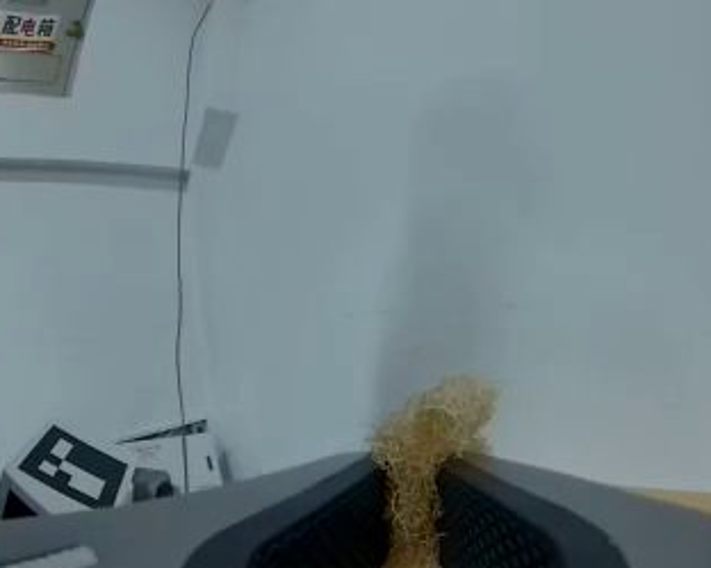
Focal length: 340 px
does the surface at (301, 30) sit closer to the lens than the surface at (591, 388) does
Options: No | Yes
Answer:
No
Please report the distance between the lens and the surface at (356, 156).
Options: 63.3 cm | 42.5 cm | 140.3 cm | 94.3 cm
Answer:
63.3 cm
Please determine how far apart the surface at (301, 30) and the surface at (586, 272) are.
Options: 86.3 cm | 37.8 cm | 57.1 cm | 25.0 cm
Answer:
86.3 cm
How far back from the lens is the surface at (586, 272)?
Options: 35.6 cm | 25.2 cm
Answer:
35.6 cm
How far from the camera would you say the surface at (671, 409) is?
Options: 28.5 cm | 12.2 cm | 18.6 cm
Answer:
28.5 cm
